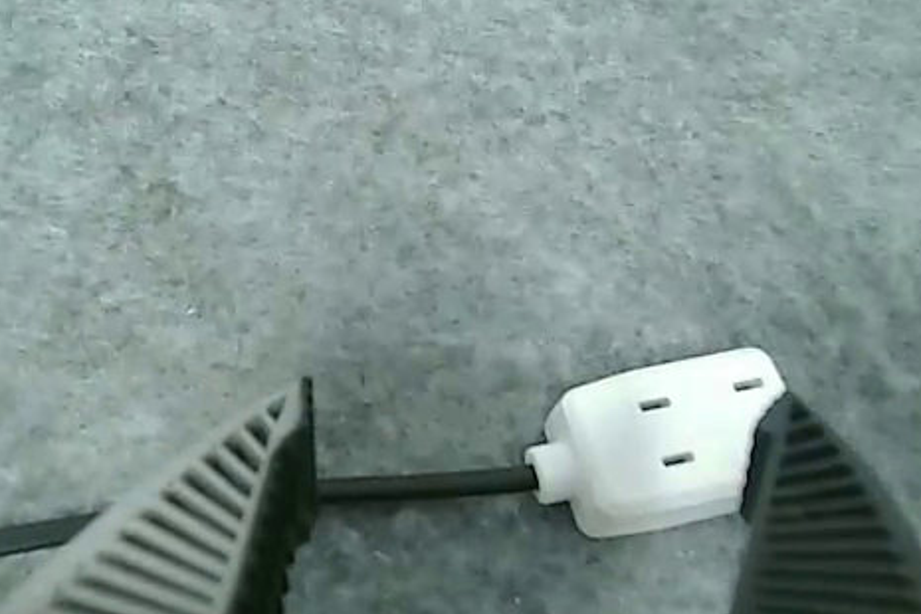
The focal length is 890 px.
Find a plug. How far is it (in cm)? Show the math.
Location: (646, 452)
Endpoints: (641, 369), (680, 524)
Apparent size = sqrt((680 - 641)^2 + (524 - 369)^2) = 160 px
Real size: about 2.9 cm
Depth = focal length * real size / apparent size = 890 * 2.9 / 160 = 16.1 cm
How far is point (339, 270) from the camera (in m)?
0.181
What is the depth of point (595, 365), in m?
0.179
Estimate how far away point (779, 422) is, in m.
0.126
